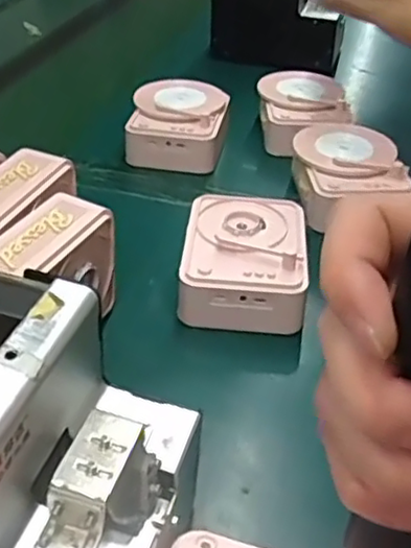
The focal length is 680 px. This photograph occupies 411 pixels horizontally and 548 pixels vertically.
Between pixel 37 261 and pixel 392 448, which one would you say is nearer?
pixel 392 448

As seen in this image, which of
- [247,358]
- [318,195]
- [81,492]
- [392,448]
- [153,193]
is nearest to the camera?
[392,448]

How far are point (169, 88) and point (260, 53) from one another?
0.276 m

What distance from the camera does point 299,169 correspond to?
0.658 m

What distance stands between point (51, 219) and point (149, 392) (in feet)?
0.454

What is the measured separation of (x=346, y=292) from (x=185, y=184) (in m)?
0.524

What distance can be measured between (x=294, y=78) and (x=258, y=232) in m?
0.318

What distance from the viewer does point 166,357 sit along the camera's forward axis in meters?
0.506

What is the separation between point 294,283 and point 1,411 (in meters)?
0.277

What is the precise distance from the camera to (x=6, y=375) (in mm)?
284

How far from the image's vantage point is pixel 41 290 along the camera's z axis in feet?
1.098

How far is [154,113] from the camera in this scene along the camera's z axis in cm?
71.0

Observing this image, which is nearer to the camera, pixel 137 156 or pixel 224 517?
pixel 224 517

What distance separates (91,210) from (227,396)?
16.1cm

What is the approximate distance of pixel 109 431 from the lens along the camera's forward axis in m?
0.318

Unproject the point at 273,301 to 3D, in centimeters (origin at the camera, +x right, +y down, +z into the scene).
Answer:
(5.0, 1.9, 50.2)

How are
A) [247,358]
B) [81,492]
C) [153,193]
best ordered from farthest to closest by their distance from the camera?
1. [153,193]
2. [247,358]
3. [81,492]

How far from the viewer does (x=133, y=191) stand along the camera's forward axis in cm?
67.2

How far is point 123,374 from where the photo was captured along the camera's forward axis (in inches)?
19.34

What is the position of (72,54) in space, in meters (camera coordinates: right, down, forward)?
(-0.320, -0.527, 1.584)

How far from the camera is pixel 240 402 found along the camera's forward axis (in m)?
0.481

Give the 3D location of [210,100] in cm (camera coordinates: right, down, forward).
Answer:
(0.6, -19.4, 73.7)

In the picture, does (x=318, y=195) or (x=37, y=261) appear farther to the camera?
(x=318, y=195)
